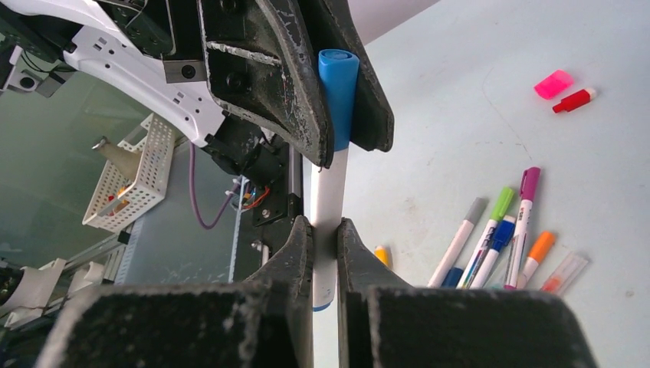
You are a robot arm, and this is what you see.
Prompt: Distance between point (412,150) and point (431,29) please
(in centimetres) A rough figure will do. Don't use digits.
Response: twenty-six centimetres

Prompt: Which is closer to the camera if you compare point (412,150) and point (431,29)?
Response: point (412,150)

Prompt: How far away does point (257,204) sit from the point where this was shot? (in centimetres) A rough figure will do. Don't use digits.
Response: fifty-seven centimetres

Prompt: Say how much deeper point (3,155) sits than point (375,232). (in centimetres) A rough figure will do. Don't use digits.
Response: eighty-eight centimetres

